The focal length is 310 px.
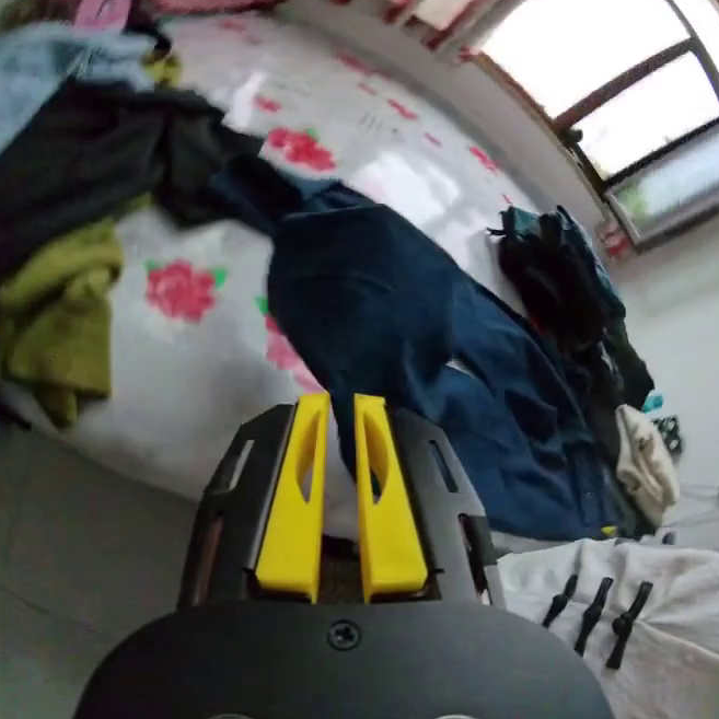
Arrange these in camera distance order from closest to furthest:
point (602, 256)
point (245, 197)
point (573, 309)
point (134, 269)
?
point (134, 269)
point (245, 197)
point (573, 309)
point (602, 256)

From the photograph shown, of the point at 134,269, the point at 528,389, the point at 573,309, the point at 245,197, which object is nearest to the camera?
the point at 134,269

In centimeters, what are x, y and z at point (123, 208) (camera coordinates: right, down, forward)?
(-25.5, -17.4, 25.7)

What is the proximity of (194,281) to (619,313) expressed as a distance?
3.161 ft

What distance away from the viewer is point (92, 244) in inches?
8.58

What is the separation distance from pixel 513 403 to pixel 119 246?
0.611 meters

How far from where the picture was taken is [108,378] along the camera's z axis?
0.673ft

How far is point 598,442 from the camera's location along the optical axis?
68.2 centimetres

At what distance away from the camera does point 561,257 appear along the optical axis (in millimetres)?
650

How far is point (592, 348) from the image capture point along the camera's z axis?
77.1 centimetres

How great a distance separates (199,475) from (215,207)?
0.999ft

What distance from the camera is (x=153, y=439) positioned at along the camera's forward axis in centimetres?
21.9

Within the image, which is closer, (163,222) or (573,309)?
(163,222)

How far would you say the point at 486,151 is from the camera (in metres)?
1.380

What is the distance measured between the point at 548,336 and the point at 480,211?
0.415m

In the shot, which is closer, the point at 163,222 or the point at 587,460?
the point at 163,222

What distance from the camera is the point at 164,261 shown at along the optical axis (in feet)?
0.928

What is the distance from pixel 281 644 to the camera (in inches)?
1.49

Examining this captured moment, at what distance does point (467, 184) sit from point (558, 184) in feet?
3.365

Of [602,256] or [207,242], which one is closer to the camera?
[207,242]

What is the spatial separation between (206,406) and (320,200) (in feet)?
1.108

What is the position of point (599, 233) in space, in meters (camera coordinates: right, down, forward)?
(1.491, -0.828, 1.516)

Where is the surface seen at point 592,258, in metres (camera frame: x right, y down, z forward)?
(0.581, -0.267, 0.628)
